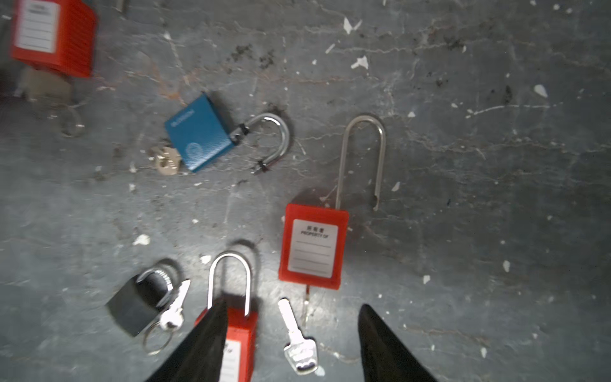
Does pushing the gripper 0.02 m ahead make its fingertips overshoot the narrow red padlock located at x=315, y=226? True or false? false
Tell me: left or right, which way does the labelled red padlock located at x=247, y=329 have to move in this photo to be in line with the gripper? right
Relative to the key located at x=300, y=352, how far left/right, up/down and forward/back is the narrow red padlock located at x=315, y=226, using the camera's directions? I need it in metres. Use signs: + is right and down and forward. (0.008, -0.089, -0.025)
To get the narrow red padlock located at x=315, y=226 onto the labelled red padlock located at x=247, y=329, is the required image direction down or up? down
